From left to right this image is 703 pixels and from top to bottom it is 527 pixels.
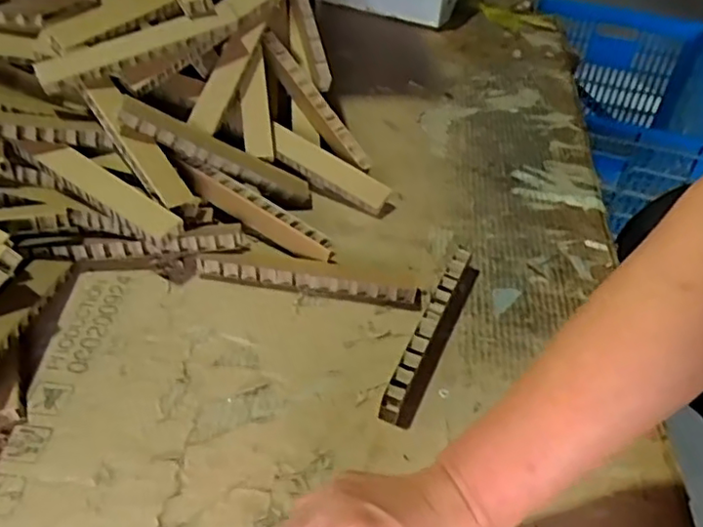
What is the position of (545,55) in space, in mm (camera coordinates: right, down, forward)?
(304, -327, 1006)

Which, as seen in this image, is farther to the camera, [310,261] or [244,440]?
[310,261]

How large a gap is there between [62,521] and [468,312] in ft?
1.199

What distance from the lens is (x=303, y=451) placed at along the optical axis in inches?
18.75

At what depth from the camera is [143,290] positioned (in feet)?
1.900

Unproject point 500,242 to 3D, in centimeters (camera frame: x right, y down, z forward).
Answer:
(15.5, -2.2, 66.8)

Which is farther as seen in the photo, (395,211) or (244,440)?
(395,211)

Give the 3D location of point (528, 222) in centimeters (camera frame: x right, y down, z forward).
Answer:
(19.3, -4.5, 69.8)

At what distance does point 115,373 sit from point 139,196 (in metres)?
0.159

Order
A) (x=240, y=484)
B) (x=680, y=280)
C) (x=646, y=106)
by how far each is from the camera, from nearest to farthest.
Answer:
(x=680, y=280) → (x=240, y=484) → (x=646, y=106)

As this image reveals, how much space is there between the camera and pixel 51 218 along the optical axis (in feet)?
1.806

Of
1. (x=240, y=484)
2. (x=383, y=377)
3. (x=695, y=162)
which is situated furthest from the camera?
(x=695, y=162)

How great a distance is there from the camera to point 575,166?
0.777 meters

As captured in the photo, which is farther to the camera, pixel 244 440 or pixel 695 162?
pixel 695 162

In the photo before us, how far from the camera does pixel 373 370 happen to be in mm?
530

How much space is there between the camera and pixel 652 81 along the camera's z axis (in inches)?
72.15

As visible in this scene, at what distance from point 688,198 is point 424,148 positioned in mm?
476

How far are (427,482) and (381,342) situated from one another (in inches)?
7.82

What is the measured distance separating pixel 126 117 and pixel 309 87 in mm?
217

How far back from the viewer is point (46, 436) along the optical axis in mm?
469

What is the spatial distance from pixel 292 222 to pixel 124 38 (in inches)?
9.73

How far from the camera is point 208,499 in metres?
0.446

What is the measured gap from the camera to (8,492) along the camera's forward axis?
1.433 ft
